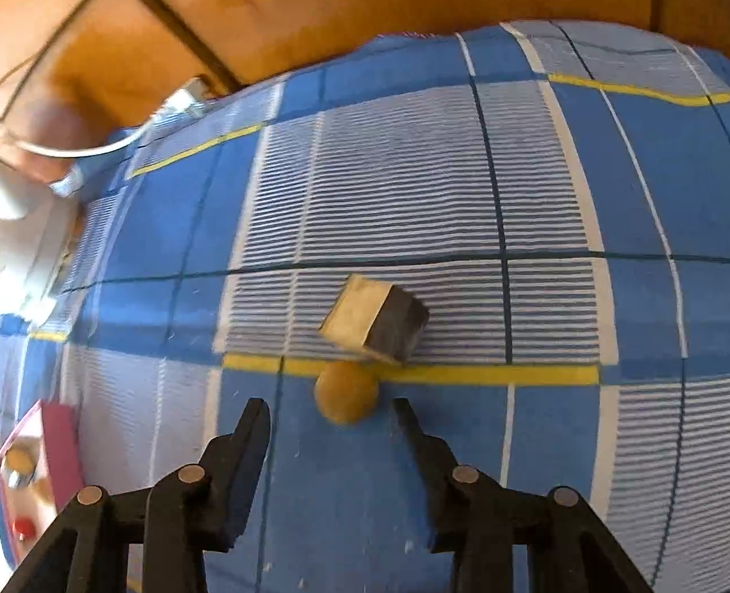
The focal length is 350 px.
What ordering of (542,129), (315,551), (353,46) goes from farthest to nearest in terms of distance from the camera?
(353,46), (542,129), (315,551)

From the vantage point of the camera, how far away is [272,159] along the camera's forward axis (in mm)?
196

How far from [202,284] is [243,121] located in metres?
0.130

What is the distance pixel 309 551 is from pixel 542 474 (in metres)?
0.097

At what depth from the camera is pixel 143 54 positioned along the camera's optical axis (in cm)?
21.0

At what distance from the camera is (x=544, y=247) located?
5.10 inches

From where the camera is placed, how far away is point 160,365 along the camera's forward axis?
171mm

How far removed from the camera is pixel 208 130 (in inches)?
9.34

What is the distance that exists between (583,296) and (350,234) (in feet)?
0.346

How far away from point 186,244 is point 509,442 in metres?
0.203

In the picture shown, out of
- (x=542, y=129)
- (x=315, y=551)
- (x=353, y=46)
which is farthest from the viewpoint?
(x=353, y=46)

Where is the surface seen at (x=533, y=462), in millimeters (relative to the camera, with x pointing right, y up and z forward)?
(62, -58, 105)

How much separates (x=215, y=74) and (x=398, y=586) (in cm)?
37.9

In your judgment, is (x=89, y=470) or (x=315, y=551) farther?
(x=89, y=470)

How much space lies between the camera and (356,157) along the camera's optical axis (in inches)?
6.89

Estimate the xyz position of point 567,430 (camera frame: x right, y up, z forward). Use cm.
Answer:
(7.5, -4.7, 10.5)

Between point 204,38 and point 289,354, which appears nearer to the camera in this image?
point 289,354

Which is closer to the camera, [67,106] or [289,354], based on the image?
[289,354]

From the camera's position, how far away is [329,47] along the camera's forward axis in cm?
23.2

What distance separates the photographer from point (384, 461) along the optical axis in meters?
0.123

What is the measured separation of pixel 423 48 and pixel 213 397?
0.803ft

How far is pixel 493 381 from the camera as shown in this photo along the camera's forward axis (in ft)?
0.395

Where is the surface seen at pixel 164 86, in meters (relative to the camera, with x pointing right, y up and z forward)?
(-0.184, 0.206, 0.251)
